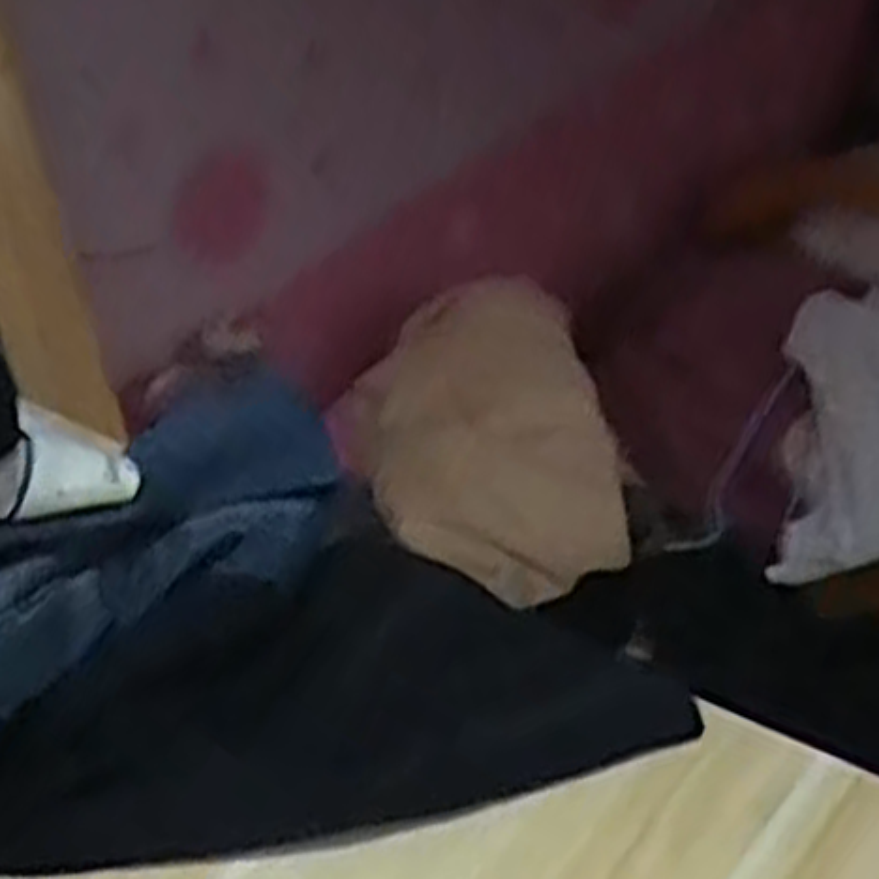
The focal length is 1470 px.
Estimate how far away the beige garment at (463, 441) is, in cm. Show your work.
Edge pixels: (423, 304), (539, 605)
Actual span: about 21.6 cm
Span in pixels = sqrt((539 - 423)^2 + (605 - 304)^2) = 323 px
Depth = focal length * actual span / span in pixels = 1470 * 21.6 / 323 = 98.3 cm
